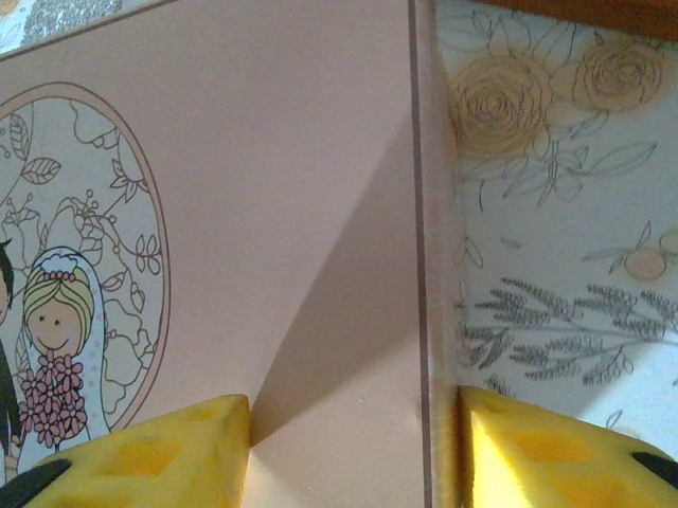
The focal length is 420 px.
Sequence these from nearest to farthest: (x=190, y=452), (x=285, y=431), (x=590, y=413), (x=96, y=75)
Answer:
1. (x=190, y=452)
2. (x=285, y=431)
3. (x=96, y=75)
4. (x=590, y=413)

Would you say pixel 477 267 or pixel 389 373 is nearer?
pixel 389 373

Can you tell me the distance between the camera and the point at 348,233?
3.48 inches

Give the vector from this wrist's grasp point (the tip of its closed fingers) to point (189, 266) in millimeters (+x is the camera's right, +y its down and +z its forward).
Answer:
(-39, -33, 8)

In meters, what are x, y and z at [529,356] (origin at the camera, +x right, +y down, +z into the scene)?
(0.068, 0.037, 0.150)

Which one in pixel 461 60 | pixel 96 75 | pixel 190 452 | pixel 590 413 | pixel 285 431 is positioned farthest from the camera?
pixel 461 60

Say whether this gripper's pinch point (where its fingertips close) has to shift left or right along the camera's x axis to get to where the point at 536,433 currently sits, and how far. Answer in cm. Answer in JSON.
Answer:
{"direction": "right", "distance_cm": 3.3}

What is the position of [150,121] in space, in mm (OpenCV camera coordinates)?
(-50, -35, 107)

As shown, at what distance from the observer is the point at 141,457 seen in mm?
72

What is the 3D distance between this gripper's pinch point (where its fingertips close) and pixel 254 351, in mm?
25

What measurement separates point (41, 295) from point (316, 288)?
0.087 m

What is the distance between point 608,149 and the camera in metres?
0.144

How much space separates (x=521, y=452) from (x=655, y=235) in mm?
112

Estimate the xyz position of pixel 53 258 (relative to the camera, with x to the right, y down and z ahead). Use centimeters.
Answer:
(-8.3, 0.1, 11.8)

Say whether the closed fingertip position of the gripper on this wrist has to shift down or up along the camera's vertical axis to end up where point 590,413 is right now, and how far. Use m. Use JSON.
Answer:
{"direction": "down", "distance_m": 0.020}

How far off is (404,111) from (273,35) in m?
0.037

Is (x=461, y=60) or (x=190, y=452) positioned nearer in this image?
(x=190, y=452)

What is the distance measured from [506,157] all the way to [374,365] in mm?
109

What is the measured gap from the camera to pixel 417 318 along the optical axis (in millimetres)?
83

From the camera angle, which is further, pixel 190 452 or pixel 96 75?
pixel 96 75

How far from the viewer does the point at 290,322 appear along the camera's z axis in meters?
0.092

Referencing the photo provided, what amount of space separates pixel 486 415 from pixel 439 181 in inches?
1.84

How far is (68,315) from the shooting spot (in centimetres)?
11.5

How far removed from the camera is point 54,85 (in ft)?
0.399

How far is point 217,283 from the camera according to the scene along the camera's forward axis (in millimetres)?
99

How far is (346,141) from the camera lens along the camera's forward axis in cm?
8.9

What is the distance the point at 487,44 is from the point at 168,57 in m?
0.120
